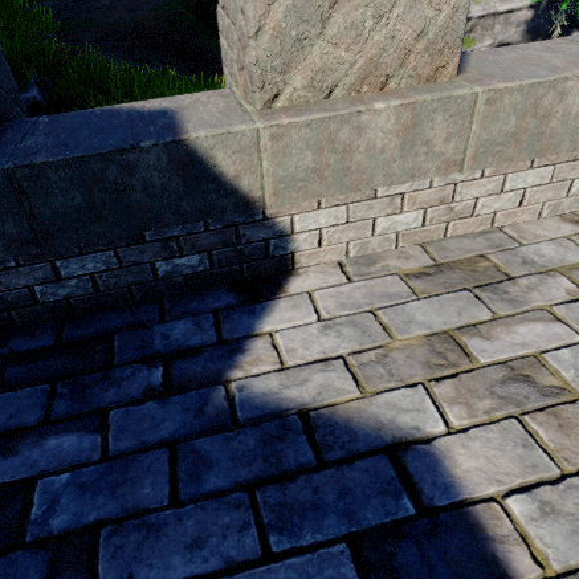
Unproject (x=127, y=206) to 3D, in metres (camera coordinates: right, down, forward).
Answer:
(-0.94, -0.49, 2.34)

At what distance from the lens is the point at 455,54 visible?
264cm

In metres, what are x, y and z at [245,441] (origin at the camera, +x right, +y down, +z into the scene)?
(-0.21, 0.69, 2.00)

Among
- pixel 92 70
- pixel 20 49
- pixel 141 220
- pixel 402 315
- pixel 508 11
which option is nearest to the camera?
pixel 141 220

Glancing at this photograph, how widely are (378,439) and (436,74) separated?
2.21 metres

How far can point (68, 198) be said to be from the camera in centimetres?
221

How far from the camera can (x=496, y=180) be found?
9.88 ft

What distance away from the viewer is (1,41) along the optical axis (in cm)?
735

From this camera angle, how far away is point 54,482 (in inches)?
73.2

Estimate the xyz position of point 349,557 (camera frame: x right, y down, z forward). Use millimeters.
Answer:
(207, 970, 1670)

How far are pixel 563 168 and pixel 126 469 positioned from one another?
3357mm

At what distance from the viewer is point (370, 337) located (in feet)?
8.14

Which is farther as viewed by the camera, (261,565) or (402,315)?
(402,315)

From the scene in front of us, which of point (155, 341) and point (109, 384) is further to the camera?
point (155, 341)

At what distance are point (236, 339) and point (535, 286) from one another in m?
1.87

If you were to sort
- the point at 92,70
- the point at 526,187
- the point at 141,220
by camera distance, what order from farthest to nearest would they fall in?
the point at 92,70
the point at 526,187
the point at 141,220

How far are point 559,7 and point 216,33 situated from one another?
82.8 feet

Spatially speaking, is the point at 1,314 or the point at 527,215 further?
the point at 527,215

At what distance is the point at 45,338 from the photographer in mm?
2551

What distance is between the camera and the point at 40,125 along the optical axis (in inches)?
99.8

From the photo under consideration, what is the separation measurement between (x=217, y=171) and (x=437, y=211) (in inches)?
62.7

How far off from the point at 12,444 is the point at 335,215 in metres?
2.21

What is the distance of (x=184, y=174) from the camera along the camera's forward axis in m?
2.32
